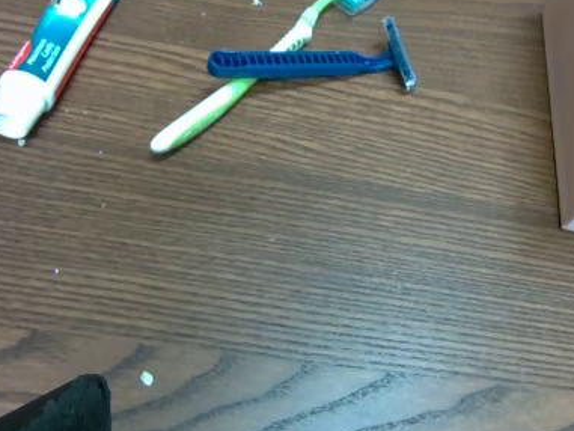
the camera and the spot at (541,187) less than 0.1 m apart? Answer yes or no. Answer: no
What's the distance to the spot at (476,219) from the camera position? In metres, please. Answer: 0.229 m
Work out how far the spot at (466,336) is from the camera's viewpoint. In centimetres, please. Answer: 19.8 cm
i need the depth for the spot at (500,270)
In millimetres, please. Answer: 215 mm
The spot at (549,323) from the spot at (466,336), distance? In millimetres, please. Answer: 41 mm
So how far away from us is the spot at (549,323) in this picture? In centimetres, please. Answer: 20.3 cm
